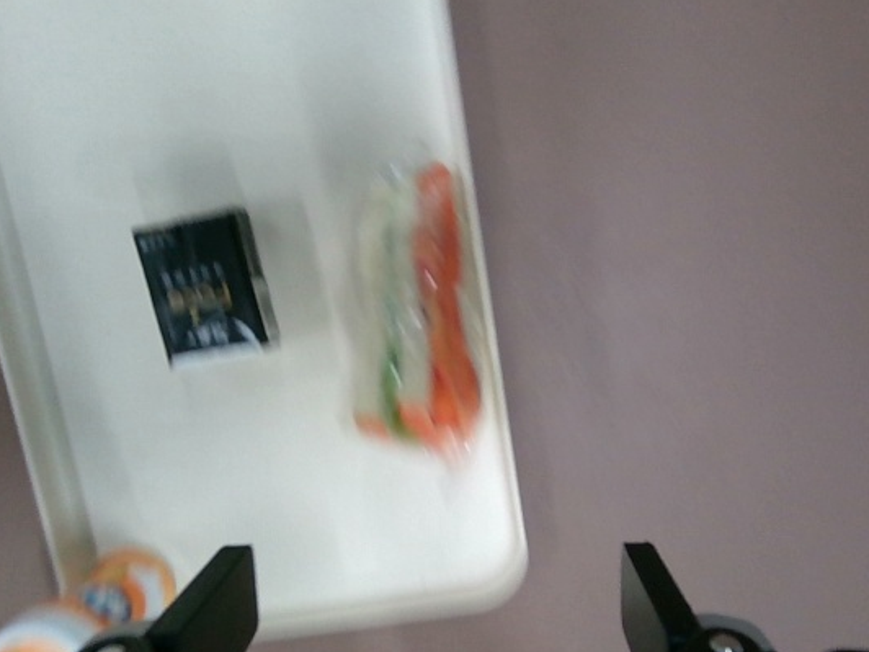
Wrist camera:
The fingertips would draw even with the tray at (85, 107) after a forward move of 19.3 centimetres.
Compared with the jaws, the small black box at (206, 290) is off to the left.
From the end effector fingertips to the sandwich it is 17.1 centimetres.
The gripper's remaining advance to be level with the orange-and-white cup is 15.1 centimetres.
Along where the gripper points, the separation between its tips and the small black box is 16.5 centimetres.
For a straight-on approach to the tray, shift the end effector 20.1 centimetres to the left and 15.0 centimetres up.
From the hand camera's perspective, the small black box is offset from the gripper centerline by 5.5 centimetres up.
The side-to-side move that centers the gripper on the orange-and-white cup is 19.2 centimetres to the left.
